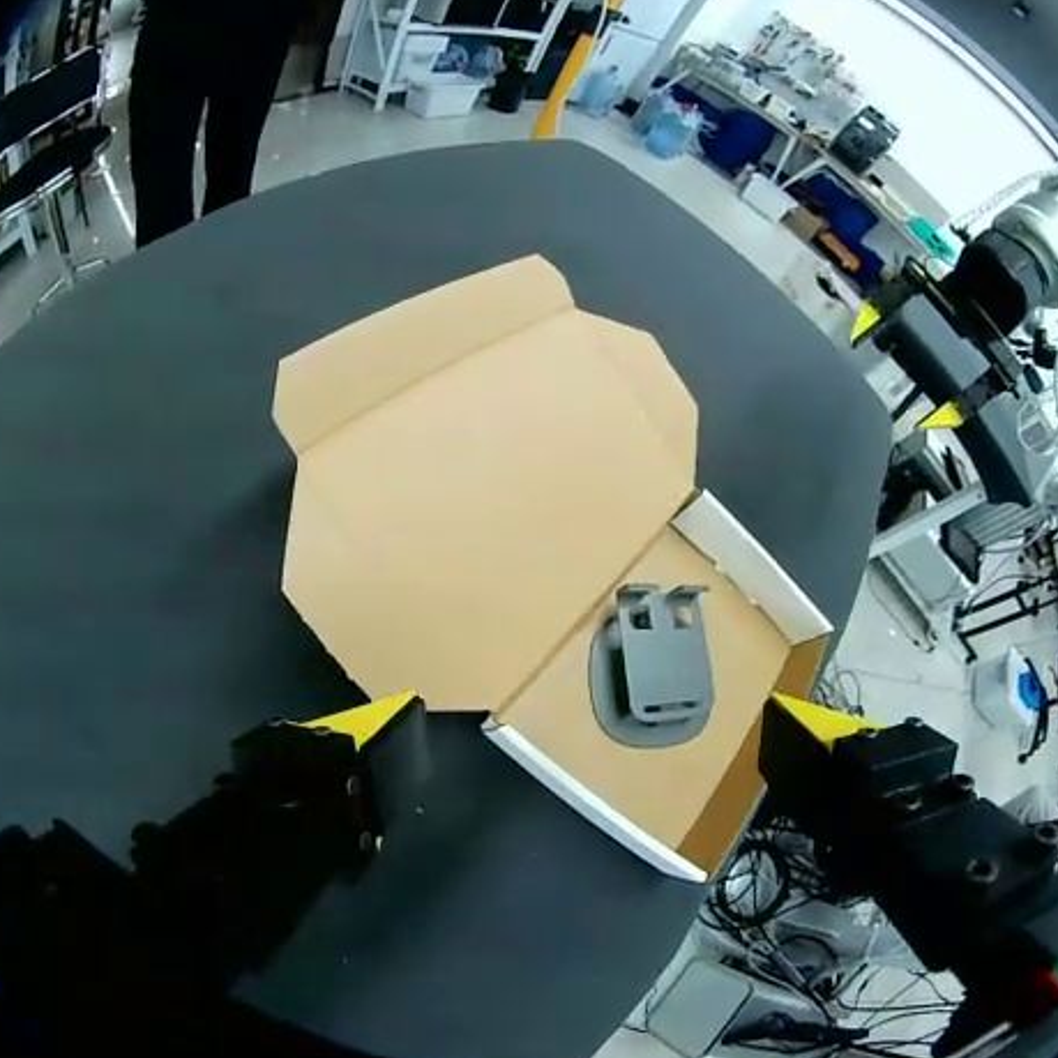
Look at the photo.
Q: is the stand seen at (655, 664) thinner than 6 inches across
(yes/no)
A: yes
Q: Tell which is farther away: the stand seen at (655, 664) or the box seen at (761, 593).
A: the box
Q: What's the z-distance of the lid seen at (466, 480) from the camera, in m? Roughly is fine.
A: approximately 0.21 metres
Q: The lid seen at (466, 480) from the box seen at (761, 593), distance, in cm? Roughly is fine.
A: approximately 22 centimetres
